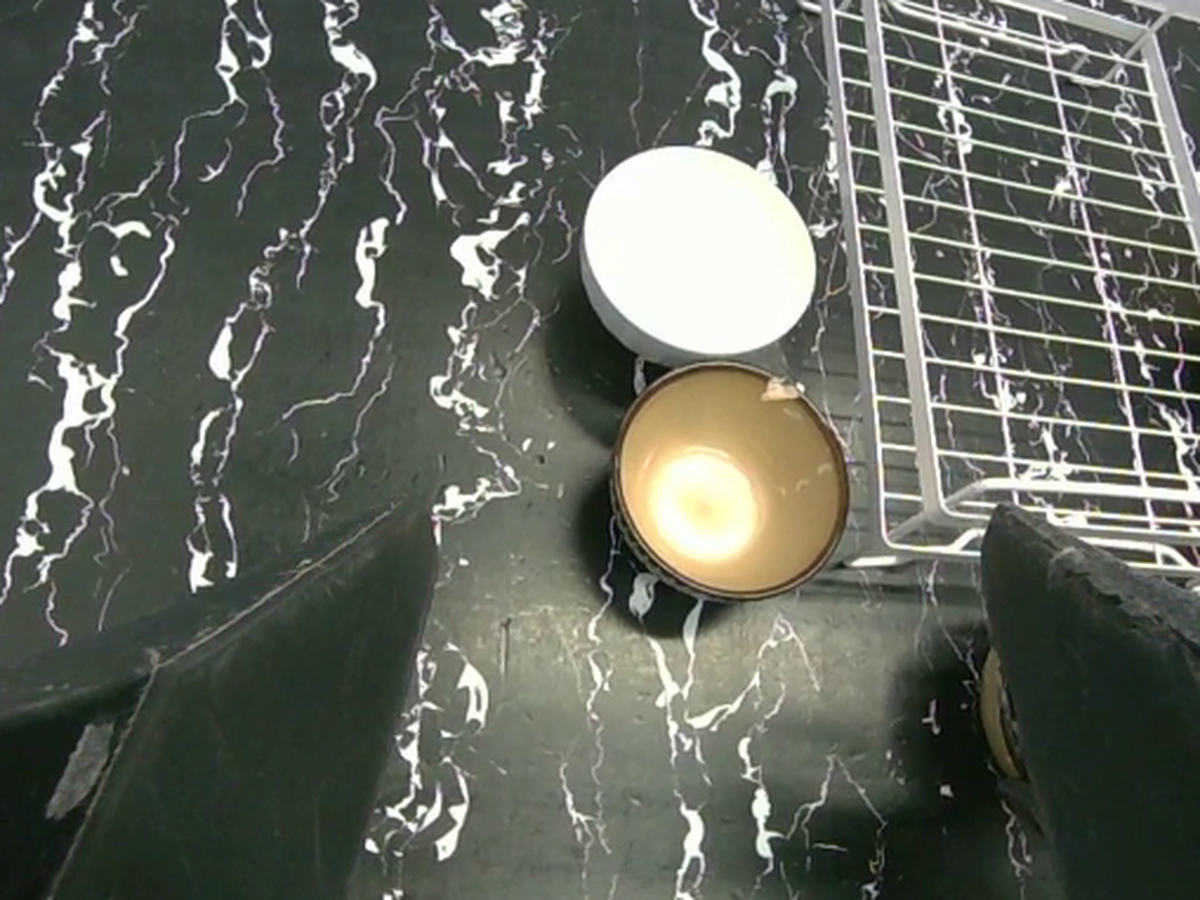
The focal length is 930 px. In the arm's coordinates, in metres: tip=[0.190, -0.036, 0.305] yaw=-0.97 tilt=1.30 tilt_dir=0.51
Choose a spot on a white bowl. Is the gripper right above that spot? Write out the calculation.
White bowl: pixel (699, 260)
Where the gripper would land: (498, 695)
Offset right in the picture: about 0.069 m
Offset up in the picture: about 0.199 m
Picture right, in the arm's axes = (cos(yaw), sin(yaw)) = (cos(-0.97), sin(-0.97)) = (0.565, -0.825)
Picture up, in the arm's axes = (-sin(yaw), cos(yaw)) = (0.825, 0.565)
Move = offset right * picture right + offset up * picture up = 0.069 * (0.565, -0.825) + 0.199 * (0.825, 0.565) = (0.203, 0.056) m
New position = tip + move = (0.190, -0.036) + (0.203, 0.056) = (0.393, 0.020) m
Length of the move = sqrt(0.203^2 + 0.056^2) = 0.211 m
Lined up (within 0.02 m)? 0.211 >= 0.02, so no
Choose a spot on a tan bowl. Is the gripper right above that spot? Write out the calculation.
Tan bowl: pixel (729, 481)
Where the gripper would land: (498, 695)
Offset right in the picture: about 0.101 m
Offset up in the picture: about 0.105 m
Picture right, in the arm's axes = (cos(yaw), sin(yaw)) = (cos(-0.97), sin(-0.97)) = (0.565, -0.825)
Picture up, in the arm's axes = (-sin(yaw), cos(yaw)) = (0.825, 0.565)
Move = offset right * picture right + offset up * picture up = 0.101 * (0.565, -0.825) + 0.105 * (0.825, 0.565) = (0.144, -0.024) m
New position = tip + move = (0.190, -0.036) + (0.144, -0.024) = (0.334, -0.060) m
Length of the move = sqrt(0.144^2 + (-0.024)^2) = 0.146 m
Lined up (within 0.02 m)? 0.146 >= 0.02, so no
